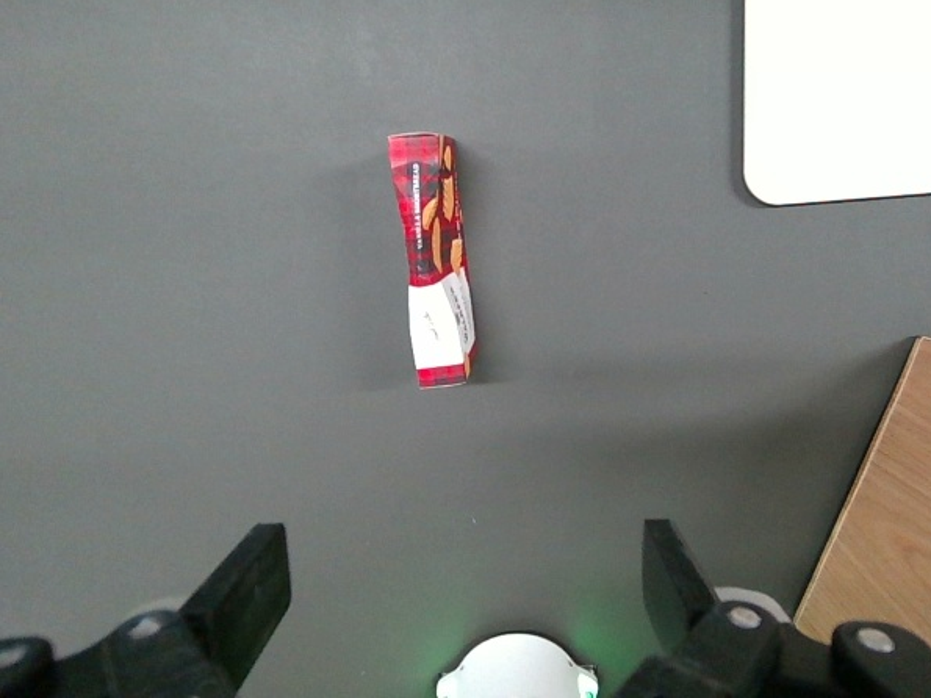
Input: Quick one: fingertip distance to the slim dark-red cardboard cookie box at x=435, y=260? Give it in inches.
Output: 14.7
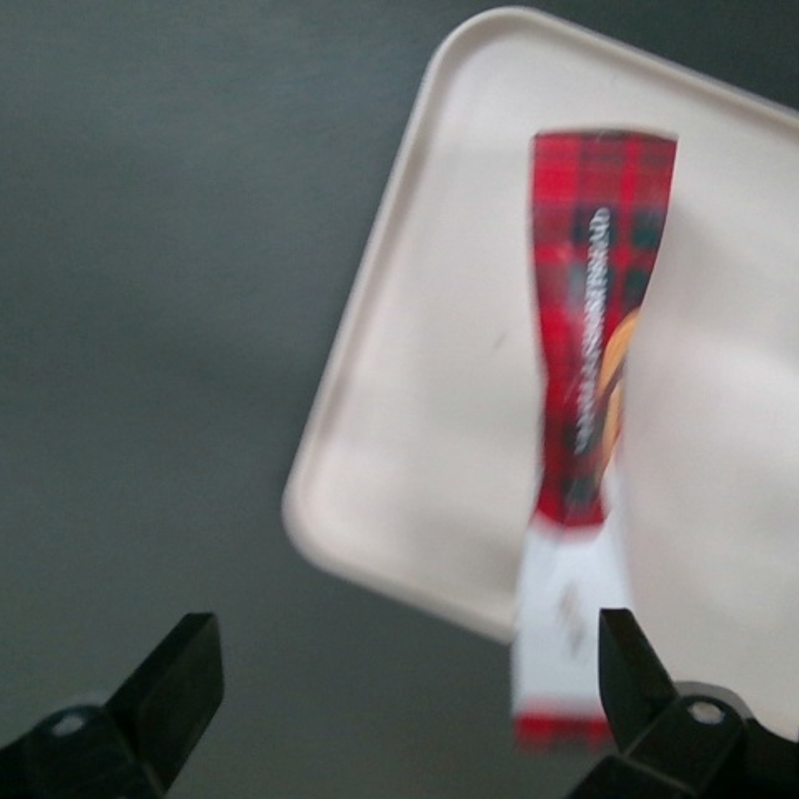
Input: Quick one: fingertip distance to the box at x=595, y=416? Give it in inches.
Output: 4.7
